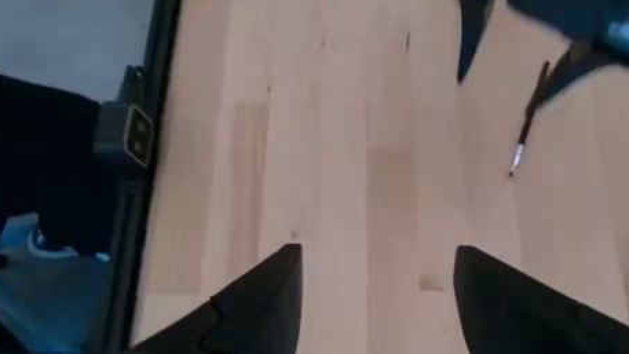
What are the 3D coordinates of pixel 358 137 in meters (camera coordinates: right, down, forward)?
(0.042, -0.038, 0.425)

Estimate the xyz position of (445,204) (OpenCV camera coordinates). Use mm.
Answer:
(120, 25, 405)

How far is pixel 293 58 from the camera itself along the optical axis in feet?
1.482

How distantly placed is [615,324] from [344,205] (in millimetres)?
339

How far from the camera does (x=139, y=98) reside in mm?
403

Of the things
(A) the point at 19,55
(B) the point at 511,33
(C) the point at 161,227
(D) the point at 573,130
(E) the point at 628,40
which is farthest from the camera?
(A) the point at 19,55

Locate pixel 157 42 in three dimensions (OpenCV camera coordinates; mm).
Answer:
(-154, -133, 454)

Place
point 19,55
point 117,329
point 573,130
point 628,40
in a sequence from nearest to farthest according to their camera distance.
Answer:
1. point 628,40
2. point 117,329
3. point 573,130
4. point 19,55

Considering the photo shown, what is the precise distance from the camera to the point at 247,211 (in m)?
0.400

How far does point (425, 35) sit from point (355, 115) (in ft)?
0.396

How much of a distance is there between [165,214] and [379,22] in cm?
28.5

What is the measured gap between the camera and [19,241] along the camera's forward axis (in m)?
1.181

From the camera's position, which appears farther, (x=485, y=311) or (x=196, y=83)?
(x=196, y=83)

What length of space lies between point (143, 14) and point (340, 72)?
1.252m

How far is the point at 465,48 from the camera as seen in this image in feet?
1.010

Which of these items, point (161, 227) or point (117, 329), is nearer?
point (117, 329)

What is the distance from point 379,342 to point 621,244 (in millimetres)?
244

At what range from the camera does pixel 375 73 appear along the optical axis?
17.64 inches

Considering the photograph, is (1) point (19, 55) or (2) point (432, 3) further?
(1) point (19, 55)

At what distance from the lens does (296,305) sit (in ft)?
0.316

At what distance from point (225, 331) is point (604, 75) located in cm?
51.8

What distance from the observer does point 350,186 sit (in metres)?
0.409

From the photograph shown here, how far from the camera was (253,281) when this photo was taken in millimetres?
85
